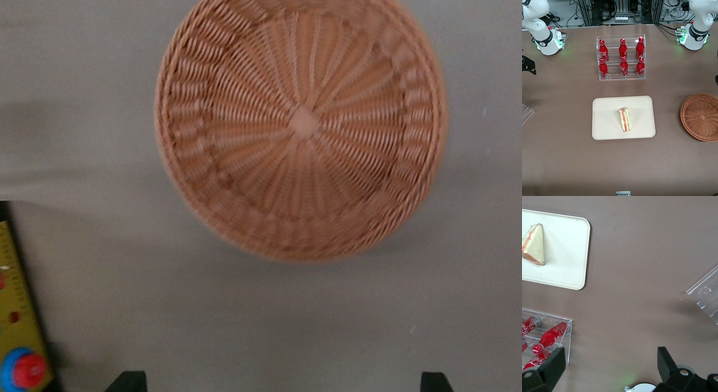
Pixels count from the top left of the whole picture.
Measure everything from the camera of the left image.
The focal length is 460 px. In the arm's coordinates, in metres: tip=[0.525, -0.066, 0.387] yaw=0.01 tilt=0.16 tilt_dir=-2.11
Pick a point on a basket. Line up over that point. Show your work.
Basket: pixel (301, 111)
Going straight down, the gripper lands at: (335, 178)
Error right in the image ≈ -0.038 m
Error up in the image ≈ 0.073 m
Image right, in the arm's axes = (cos(yaw), sin(yaw)) = (cos(0.01), sin(0.01)) = (1.000, 0.010)
Image up, in the arm's axes = (-sin(yaw), cos(yaw)) = (-0.010, 1.000)
Move = error right × image right + error up × image up = -0.038 × (1.000, 0.010) + 0.073 × (-0.010, 1.000) = (-0.039, 0.073) m
Target = tip + move = (0.525, -0.066) + (-0.039, 0.073) = (0.486, 0.007) m
Length of the move = √((-0.039)² + 0.073²) = 0.083 m
Lined up before moving (within 0.02 m)? 0.083 ≥ 0.02, so no
